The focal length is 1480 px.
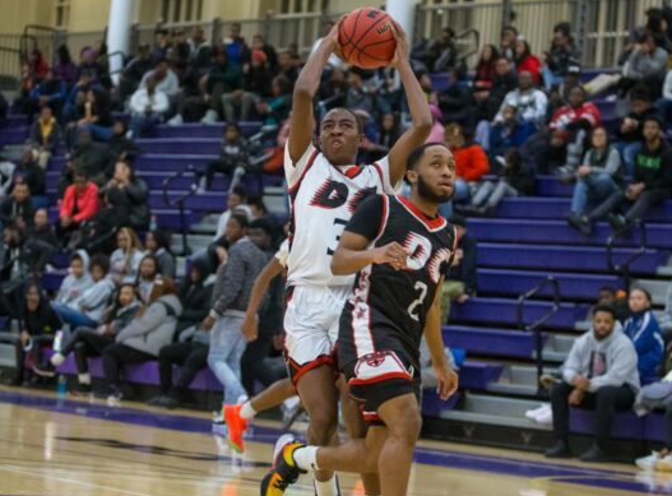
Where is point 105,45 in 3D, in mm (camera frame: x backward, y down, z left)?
(-26818, -3662, 4168)

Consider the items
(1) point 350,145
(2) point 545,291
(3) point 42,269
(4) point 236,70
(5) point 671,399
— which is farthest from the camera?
(4) point 236,70

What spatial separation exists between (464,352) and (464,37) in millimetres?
9952

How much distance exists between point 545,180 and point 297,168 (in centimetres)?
1138

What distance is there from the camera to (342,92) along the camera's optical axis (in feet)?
66.1

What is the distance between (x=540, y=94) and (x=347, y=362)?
13.1m

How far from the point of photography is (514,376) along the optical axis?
14.5 m

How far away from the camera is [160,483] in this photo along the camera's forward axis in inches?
297

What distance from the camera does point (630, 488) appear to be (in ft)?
32.7

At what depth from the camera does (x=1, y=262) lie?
19.9 m

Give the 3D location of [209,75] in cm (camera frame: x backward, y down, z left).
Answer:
(-2282, -265, 194)

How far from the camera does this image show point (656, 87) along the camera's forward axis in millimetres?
17602

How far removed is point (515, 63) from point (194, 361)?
6.88 meters

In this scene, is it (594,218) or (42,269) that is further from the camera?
(42,269)

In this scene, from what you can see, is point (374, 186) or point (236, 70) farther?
point (236, 70)

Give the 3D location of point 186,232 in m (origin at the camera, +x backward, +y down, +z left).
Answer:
(-19.63, -0.20, 1.98)

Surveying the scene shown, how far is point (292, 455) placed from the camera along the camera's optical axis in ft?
19.5

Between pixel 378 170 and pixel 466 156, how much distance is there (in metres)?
11.0

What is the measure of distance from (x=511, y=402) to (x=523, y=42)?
23.4ft

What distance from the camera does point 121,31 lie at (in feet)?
88.5

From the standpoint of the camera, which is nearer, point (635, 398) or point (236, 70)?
point (635, 398)

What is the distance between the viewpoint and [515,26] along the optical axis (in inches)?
930

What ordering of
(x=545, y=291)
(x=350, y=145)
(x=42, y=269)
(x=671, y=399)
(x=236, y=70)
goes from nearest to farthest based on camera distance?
(x=350, y=145) < (x=671, y=399) < (x=545, y=291) < (x=42, y=269) < (x=236, y=70)
